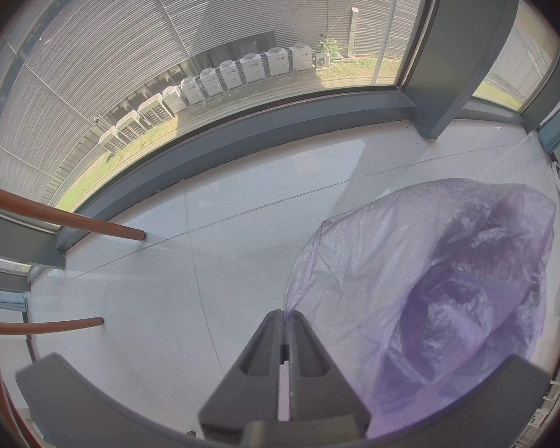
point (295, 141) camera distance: 0.357 m
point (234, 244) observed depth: 0.314 m
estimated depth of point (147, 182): 0.327 m
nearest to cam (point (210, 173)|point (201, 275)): point (201, 275)
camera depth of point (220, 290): 0.295 m
